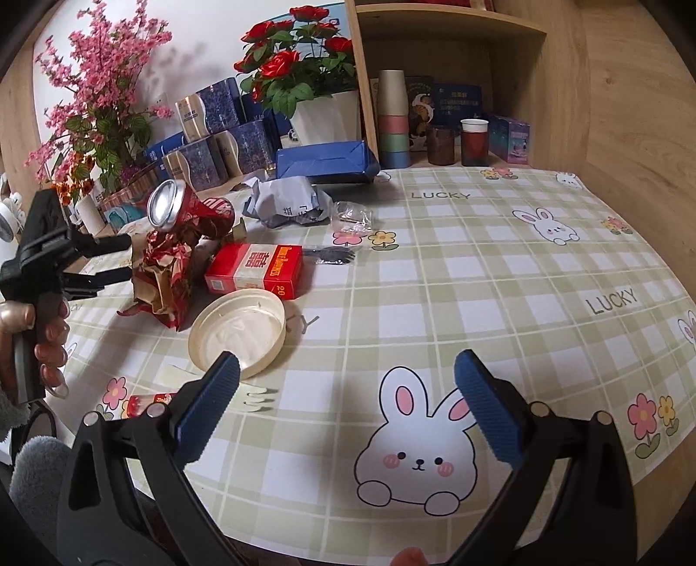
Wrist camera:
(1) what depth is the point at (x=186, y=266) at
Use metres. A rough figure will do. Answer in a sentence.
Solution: The point at (x=186, y=266) has a depth from the camera of 0.22 m.
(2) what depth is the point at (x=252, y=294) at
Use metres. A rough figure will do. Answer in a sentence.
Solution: The point at (x=252, y=294) appears at a camera distance of 0.23 m.
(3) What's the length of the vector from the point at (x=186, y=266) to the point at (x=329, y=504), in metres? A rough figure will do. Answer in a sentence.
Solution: The real-world distance between the point at (x=186, y=266) and the point at (x=329, y=504) is approximately 0.22 m.
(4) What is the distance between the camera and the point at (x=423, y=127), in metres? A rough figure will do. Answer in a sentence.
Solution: The estimated depth of the point at (x=423, y=127) from the camera is 0.63 m.
